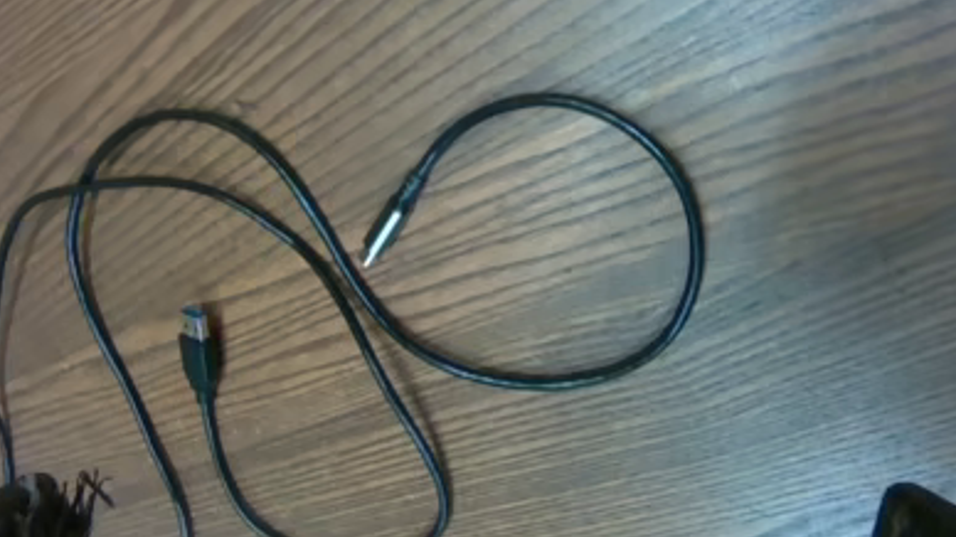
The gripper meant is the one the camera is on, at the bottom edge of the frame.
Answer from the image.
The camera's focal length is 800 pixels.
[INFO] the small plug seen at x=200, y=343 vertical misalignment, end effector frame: 5 inches down
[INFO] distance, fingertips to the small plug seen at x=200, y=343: 12 inches
